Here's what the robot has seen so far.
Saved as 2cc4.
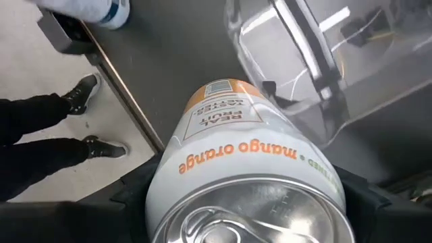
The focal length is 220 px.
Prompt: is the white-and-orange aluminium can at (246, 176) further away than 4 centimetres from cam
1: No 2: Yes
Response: 2

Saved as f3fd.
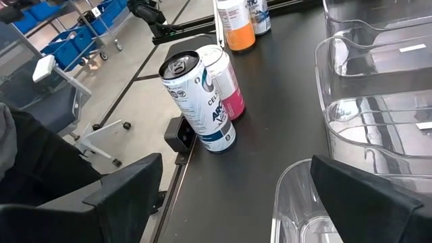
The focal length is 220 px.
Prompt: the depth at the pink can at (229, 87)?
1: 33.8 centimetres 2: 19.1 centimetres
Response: 1

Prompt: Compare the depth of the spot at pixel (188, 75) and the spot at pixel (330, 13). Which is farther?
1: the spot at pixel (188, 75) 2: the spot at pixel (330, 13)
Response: 2

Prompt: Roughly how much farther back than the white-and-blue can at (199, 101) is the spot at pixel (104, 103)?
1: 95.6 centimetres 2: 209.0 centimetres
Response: 2

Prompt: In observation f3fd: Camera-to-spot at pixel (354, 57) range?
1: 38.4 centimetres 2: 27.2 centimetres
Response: 1

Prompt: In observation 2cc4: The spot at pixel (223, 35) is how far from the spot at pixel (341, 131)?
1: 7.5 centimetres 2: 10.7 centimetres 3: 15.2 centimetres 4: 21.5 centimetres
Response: 4

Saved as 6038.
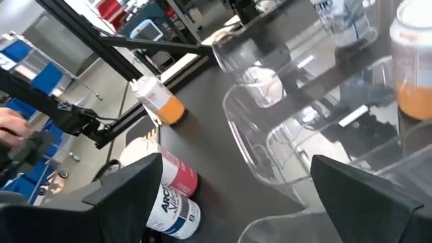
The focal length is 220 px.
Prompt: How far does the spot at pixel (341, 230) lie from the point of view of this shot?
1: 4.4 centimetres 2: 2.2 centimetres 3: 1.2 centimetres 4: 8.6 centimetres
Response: 4

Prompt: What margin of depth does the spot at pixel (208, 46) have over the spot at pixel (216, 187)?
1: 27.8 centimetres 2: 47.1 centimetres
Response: 1

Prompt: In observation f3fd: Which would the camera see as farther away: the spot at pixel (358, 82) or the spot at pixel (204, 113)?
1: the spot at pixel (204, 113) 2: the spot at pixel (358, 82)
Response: 2

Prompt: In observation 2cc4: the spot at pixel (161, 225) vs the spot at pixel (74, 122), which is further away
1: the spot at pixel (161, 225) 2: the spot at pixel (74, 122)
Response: 2

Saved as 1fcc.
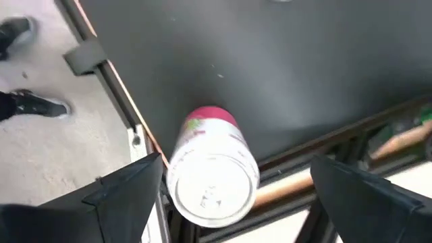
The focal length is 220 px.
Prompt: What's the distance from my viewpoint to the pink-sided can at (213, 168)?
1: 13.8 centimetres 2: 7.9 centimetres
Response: 1

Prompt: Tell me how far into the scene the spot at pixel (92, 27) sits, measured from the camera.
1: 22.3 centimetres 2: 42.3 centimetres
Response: 1

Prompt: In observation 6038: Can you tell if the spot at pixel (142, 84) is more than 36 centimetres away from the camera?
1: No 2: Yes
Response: 2

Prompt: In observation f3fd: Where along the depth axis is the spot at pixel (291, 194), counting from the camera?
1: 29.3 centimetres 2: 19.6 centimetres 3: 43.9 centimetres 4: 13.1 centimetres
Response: 2

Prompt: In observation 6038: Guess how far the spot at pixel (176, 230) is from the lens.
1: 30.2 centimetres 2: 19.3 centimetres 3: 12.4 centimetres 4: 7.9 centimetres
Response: 1

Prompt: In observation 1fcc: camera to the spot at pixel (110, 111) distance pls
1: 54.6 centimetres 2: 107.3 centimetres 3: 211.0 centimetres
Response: 2

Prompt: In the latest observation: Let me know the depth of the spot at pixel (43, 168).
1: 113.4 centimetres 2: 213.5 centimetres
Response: 1

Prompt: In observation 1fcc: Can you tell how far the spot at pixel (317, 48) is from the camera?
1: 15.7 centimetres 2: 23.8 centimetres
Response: 2

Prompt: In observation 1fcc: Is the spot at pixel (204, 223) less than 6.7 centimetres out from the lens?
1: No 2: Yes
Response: 1

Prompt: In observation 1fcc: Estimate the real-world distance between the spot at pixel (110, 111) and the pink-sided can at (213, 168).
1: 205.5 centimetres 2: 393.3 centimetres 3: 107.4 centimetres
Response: 3

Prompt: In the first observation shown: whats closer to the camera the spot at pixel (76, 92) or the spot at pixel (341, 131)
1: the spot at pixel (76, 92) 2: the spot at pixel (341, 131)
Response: 2

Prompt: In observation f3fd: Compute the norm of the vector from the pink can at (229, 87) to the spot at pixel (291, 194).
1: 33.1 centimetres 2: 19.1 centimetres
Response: 2

